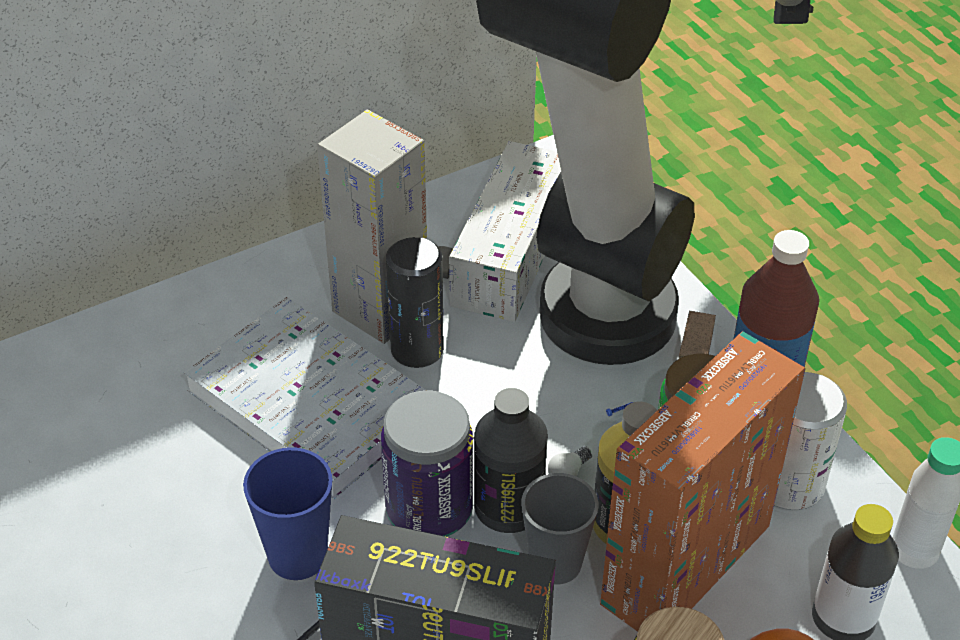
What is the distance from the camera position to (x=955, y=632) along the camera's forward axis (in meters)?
1.319

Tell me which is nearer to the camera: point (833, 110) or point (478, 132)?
point (478, 132)

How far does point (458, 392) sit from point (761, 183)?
4.850ft

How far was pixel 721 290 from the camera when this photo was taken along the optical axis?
104.33 inches

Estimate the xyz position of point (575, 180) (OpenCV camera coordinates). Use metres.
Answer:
(0.084, -0.123, 1.364)

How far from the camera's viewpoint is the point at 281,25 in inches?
61.71

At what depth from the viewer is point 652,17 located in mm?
1192

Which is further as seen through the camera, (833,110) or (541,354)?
(833,110)

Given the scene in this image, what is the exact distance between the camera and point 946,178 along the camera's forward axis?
2.858 meters

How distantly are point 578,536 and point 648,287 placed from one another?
0.282 metres

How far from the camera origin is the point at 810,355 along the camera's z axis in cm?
254.5

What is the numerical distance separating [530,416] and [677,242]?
0.880 feet

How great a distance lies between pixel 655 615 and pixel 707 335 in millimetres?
411

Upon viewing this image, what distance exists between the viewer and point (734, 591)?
134.7 cm

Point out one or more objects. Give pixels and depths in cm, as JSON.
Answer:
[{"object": "book", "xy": [302, 389], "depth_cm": 147.3}]

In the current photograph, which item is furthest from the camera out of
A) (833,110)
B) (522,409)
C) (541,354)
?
(833,110)

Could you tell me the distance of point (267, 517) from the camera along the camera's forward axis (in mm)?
1275

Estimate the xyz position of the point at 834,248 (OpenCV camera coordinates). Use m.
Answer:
(0.625, -0.126, 2.725)
